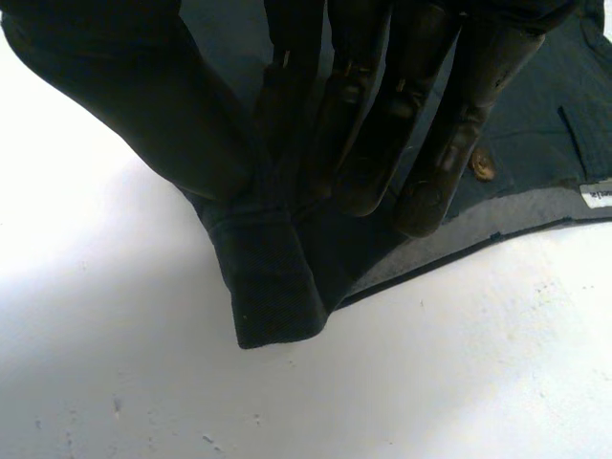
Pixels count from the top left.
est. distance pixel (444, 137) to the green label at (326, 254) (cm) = not visible
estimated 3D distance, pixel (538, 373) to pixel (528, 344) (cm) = 1.4
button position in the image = (484, 164)
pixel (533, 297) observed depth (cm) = 20.0
